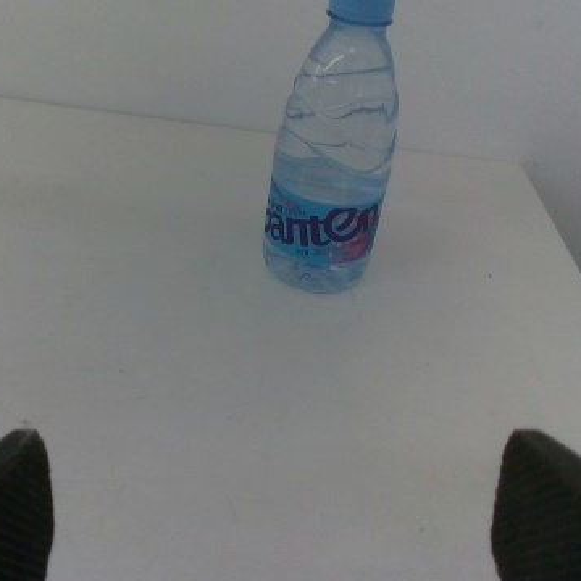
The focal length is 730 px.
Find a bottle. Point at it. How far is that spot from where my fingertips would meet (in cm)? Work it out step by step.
Where the fingertips would meet: pixel (270, 491), depth ≈ 11.9 cm
Bottle: pixel (338, 134), depth ≈ 38.2 cm
Ahead = object depth − fingertip depth = 38.2 − 11.9 = 26.3 cm
Right of the fingertips ≈ 5.2 cm
Down from the fingertips ≈ -11.6 cm
Total distance = √(ahead² + right² + down²) = √(26.3² + 5.2² + (-11.6)²) = 29.2 cm
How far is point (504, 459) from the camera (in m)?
0.12
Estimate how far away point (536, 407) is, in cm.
36.5
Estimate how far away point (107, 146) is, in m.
0.57
